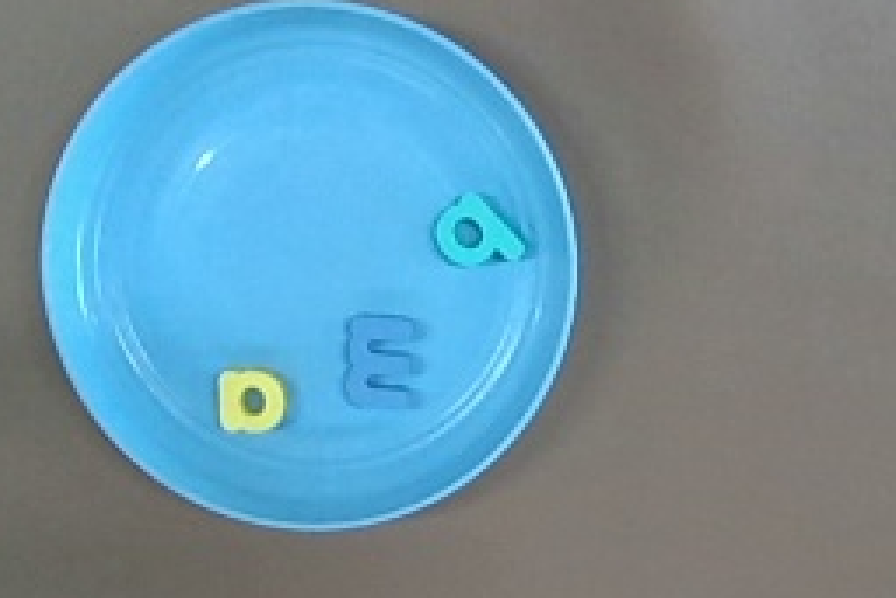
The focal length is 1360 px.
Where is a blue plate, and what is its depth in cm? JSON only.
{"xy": [313, 253], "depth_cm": 51.9}
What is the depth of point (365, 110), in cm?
51.1
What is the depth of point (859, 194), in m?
0.522
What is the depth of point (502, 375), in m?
0.519
